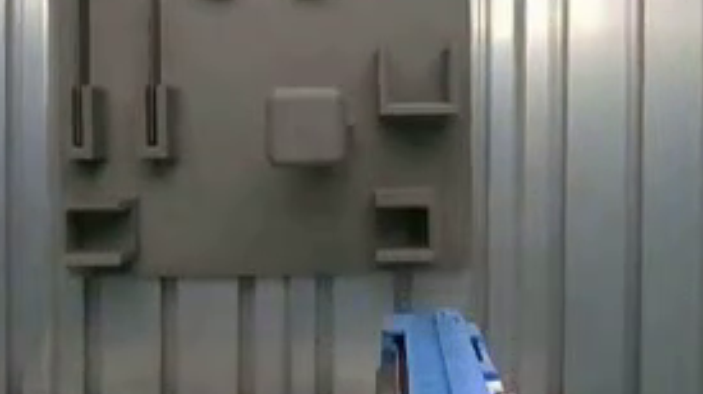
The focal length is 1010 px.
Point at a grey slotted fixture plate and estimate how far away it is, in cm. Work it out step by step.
Location: (267, 24)
Edges: (58, 62), (470, 56)
Size in pixels = √((470 − 58)² + (62 − 56)²) = 412 px
Real size ≈ 20.5 cm
Distance = focal length × real size ÷ size in pixels = 1010 × 20.5 ÷ 412 = 50.3 cm
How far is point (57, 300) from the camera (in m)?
0.518
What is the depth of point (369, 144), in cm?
51.3
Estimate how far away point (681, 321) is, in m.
0.525
